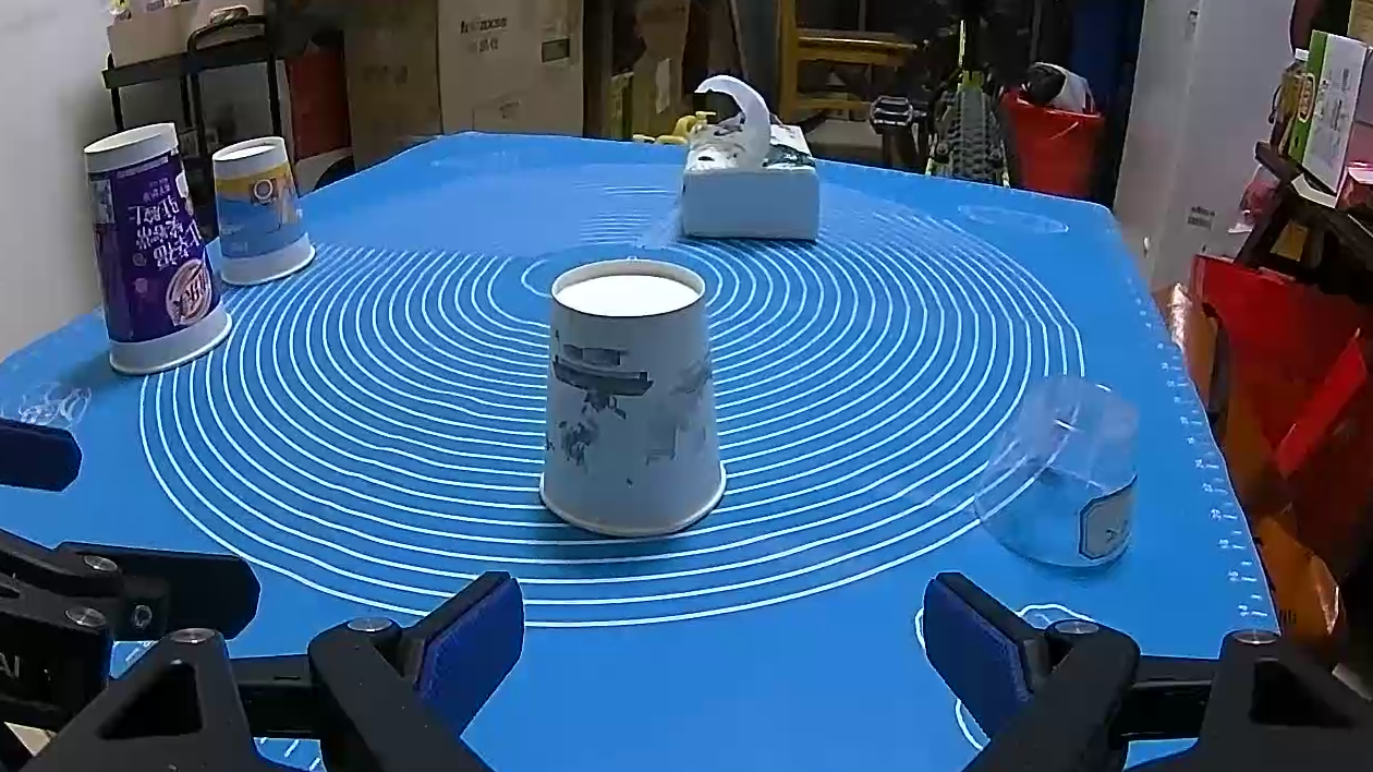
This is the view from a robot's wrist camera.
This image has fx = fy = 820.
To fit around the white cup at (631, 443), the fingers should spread 2.2 inches.
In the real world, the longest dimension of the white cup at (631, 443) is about 3.9 inches.
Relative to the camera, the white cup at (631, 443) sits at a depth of 10.6 inches.
